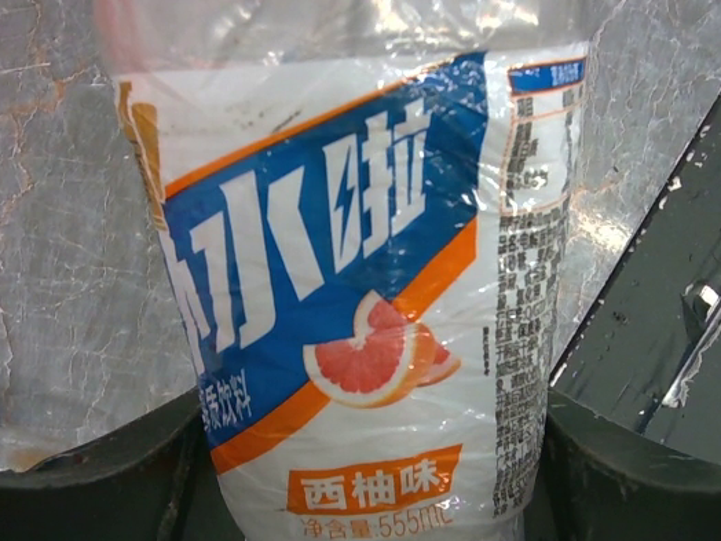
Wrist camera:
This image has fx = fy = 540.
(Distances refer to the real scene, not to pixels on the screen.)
Say how far the spot at (103, 387) is from the spot at (85, 245).
=> Approximately 7.5 centimeters
I'd like the distance from the camera to the spot at (85, 245).
=> Approximately 28.2 centimeters
What depth does the camera see the spot at (595, 164) at?
=> Approximately 28.3 centimeters
I'd like to know which is nearer the camera: the spot at (226, 121) or the spot at (29, 241).
=> The spot at (226, 121)
